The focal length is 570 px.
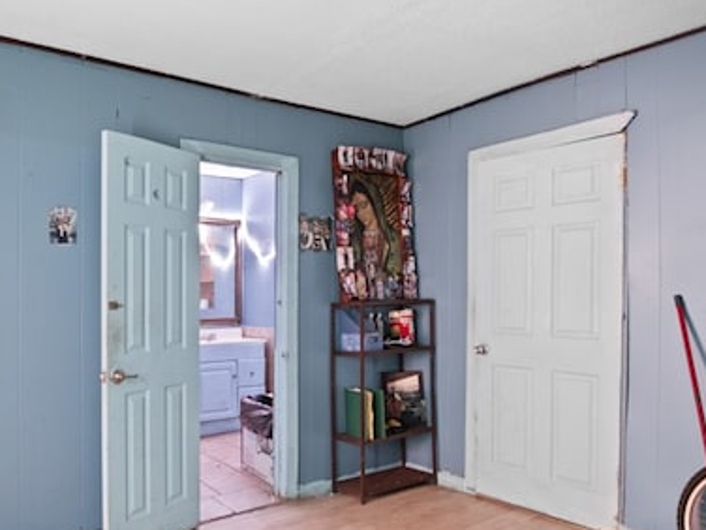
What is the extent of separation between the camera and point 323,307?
12.4 feet

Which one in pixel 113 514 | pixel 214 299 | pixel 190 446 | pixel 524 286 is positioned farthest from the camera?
pixel 214 299

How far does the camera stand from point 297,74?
10.5 feet

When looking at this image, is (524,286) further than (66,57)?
Yes

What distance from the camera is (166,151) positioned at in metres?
2.90

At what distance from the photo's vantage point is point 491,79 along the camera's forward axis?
3.50 metres

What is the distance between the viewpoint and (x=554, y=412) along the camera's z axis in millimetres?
3464

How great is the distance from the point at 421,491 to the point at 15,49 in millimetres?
3456

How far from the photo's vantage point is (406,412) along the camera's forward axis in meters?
3.98

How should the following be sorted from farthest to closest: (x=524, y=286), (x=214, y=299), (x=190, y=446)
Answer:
1. (x=214, y=299)
2. (x=524, y=286)
3. (x=190, y=446)

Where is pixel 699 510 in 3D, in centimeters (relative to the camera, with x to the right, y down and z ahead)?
(155, 113, 285)

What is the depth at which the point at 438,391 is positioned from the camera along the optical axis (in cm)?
404

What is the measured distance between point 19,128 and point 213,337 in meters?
3.30

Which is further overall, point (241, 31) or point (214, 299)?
point (214, 299)

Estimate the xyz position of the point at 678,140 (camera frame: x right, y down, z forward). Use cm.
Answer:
(152, -58, 309)

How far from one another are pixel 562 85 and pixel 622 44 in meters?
0.41

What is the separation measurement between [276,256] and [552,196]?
164cm

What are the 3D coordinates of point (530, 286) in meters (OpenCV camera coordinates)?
(1.01, 0.14, 3.60)

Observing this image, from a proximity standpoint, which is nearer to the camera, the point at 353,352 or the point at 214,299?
the point at 353,352

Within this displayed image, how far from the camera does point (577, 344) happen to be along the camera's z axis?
11.1 feet

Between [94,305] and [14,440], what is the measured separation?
0.74 meters

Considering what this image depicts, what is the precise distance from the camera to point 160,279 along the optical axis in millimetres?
2854

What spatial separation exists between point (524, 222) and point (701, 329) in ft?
3.48
